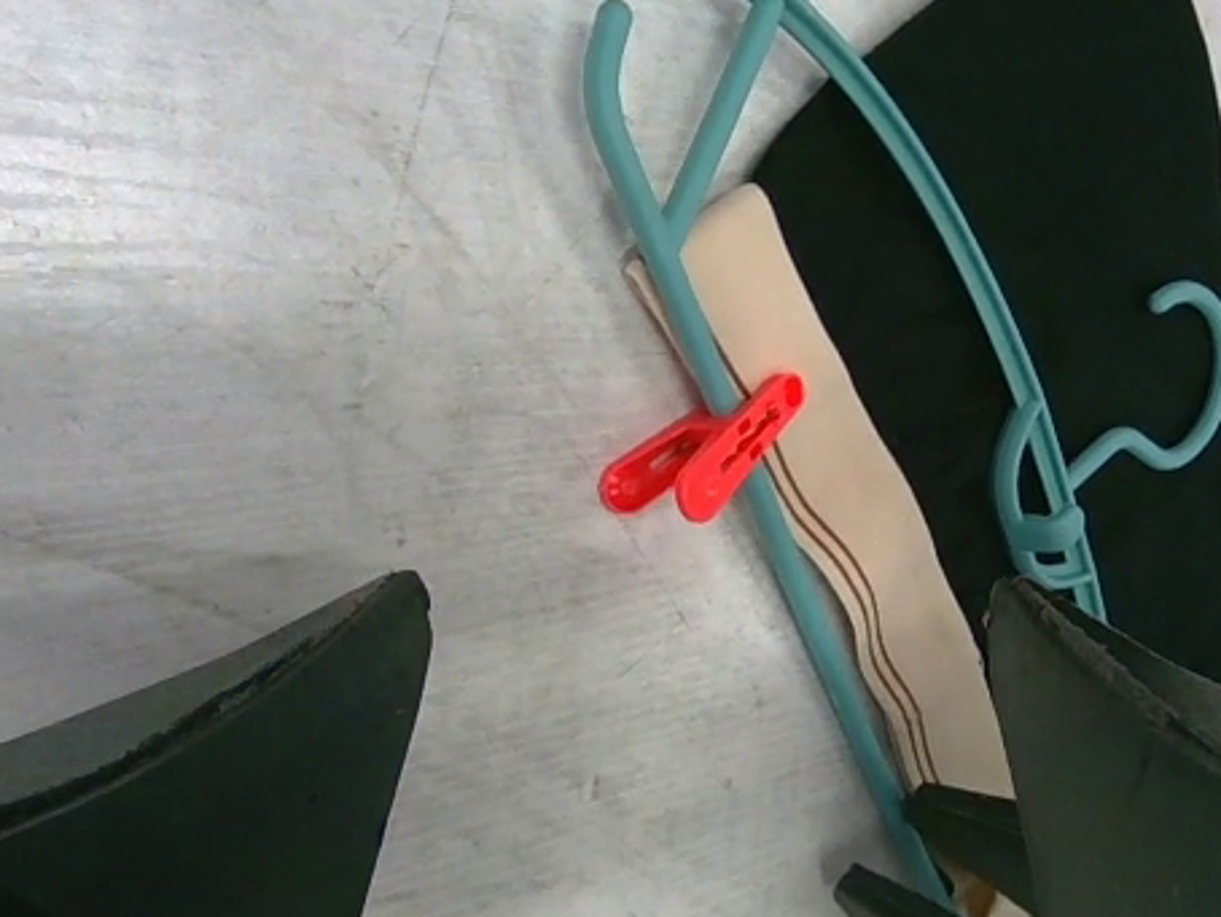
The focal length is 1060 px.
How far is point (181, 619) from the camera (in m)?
0.173
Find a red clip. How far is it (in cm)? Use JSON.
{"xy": [703, 455], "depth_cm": 22.1}
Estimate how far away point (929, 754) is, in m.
0.288
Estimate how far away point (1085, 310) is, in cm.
30.9
